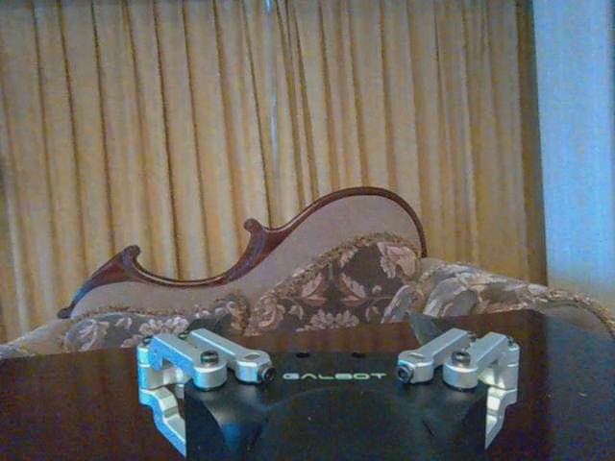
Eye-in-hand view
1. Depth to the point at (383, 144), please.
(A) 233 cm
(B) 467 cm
(A)
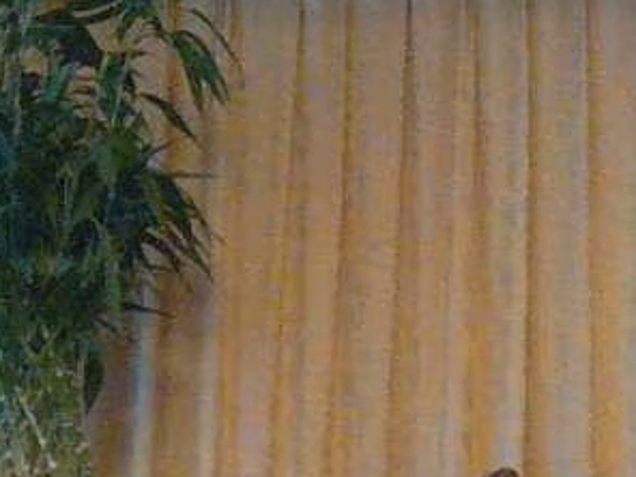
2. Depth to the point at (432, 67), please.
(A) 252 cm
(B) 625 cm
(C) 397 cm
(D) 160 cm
(A)
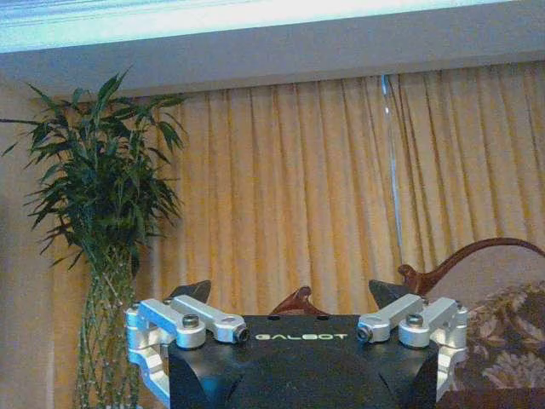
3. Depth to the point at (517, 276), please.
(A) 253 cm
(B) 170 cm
(B)
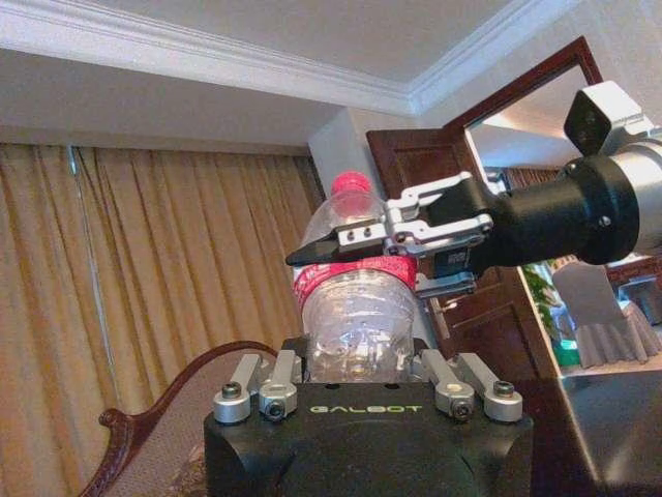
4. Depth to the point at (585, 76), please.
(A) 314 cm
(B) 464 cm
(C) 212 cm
(C)
